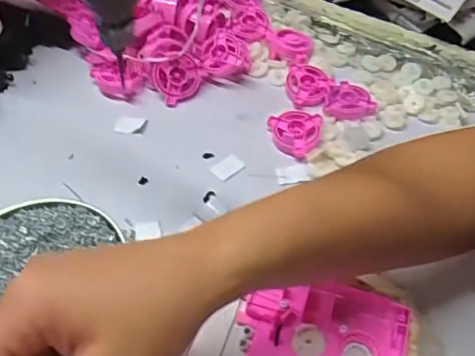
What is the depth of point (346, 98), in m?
0.525
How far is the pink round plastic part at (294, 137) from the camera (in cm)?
49.8
